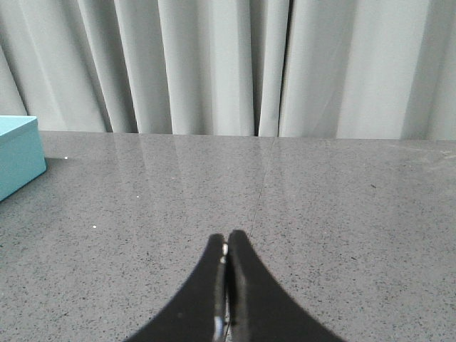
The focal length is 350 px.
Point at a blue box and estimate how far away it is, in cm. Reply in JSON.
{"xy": [23, 163], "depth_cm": 59.6}
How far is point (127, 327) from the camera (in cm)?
33.9
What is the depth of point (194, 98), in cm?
76.3
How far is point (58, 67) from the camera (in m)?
0.768
